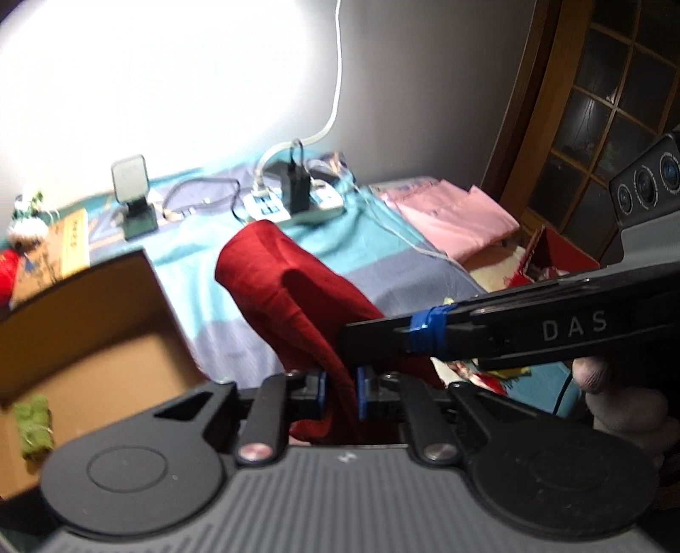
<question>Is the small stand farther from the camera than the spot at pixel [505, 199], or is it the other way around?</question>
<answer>The spot at pixel [505, 199] is further away.</answer>
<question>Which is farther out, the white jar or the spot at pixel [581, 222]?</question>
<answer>I can't tell, because I don't see any white jar.</answer>
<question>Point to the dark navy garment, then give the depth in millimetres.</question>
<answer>I can't answer that: there isn't a dark navy garment in the photo.</answer>
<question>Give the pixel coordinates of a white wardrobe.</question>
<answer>I can't find the white wardrobe in this picture.</answer>
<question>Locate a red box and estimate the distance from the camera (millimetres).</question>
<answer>[556, 260], 695 mm</answer>
